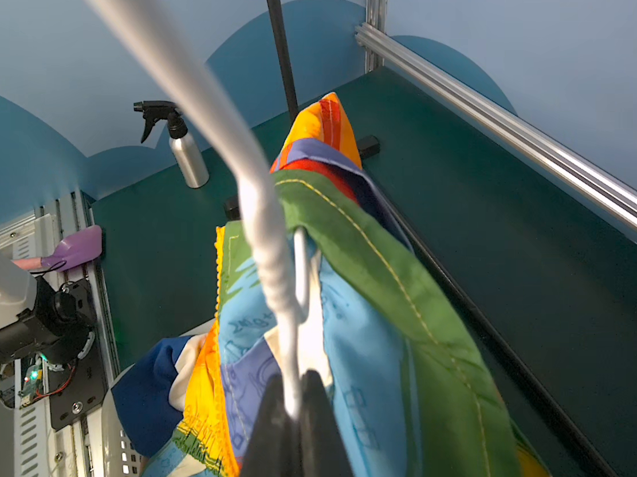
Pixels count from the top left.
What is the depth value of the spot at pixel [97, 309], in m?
0.600 metres, roughly.

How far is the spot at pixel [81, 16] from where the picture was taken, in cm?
The camera is 54.9 centimetres from the spot at pixel [81, 16].

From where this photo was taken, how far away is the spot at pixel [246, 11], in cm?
68.1 centimetres or so.

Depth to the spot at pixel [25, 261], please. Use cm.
I'd estimate 65.7 centimetres.

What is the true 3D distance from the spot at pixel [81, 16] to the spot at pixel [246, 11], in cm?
28.9 centimetres or so.

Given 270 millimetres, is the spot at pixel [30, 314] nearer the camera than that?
No.

